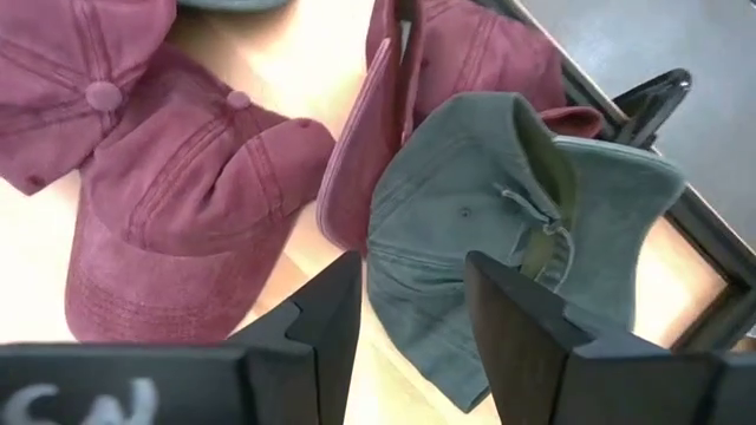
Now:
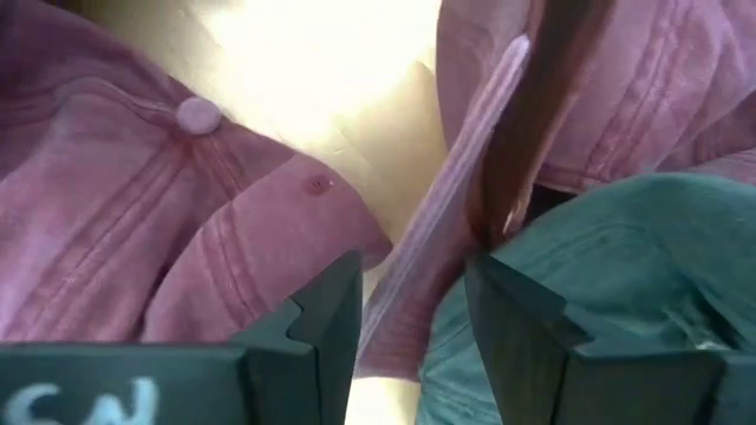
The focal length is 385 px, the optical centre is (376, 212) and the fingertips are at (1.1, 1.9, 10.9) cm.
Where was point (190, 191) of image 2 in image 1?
[233, 136]
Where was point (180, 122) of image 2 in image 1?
[228, 102]
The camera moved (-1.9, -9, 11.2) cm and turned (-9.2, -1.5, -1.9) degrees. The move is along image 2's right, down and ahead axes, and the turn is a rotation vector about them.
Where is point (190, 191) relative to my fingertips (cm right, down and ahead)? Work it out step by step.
Same point in image 1: (233, 136)
Lens distortion: small
With the camera's turn undone = (233, 136) rotated by (9.2, 1.5, 1.9) degrees = (242, 65)
Disparity in y = 65 - 191 = -126 px
Pixels from centre = 65 - 212 = -147 px
Depth = (focal length * move down - pixels from centre * move ahead) / disparity = (385 * (-9) - (-147) * 11.2) / (-126) = (-3465 - (-1646.4)) / (-126) = -1818.6 / (-126) = 14.4 cm
Right of the camera = (x - centre x) * depth / focal length = (190 - 376) * 14.4 / 385 = -7.0 cm
Down from the camera = (y - centre y) * depth / focal length = (191 - 212) * 14.4 / 385 = -0.8 cm
From the fingertips = (right, down, depth) - fingertips = (-7.0, -0.8, 14.4) - (1.1, 1.9, 10.9) = (-8.1, -2.7, 3.5) cm
Between the fingers? no
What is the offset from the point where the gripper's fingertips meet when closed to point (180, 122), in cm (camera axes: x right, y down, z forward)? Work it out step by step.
Same point in image 1: (228, 102)
Lens distortion: small
With the camera's turn undone = (228, 102) rotated by (9.2, 1.5, 1.9) degrees = (236, 28)
Disparity in y = 28 - 122 = -94 px
Pixels from centre = 28 - 212 = -184 px
Depth = (focal length * move down - pixels from centre * move ahead) / disparity = (385 * (-9) - (-184) * 11.2) / (-94) = (-3465 - (-2060.8)) / (-94) = -1404.2 / (-94) = 14.9 cm
Right of the camera = (x - centre x) * depth / focal length = (180 - 376) * 14.9 / 385 = -7.6 cm
Down from the camera = (y - centre y) * depth / focal length = (122 - 212) * 14.9 / 385 = -3.5 cm
From the fingertips = (right, down, depth) - fingertips = (-7.6, -3.5, 14.9) - (1.1, 1.9, 10.9) = (-8.7, -5.4, 4.0) cm
Between the fingers? no
